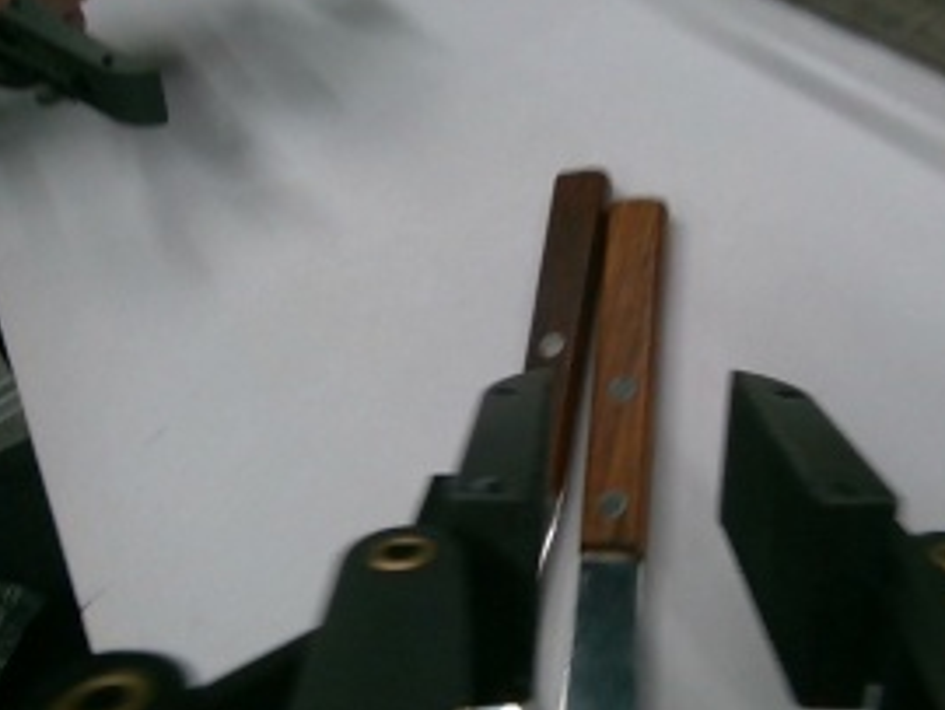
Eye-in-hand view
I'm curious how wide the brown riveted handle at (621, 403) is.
12 millimeters.

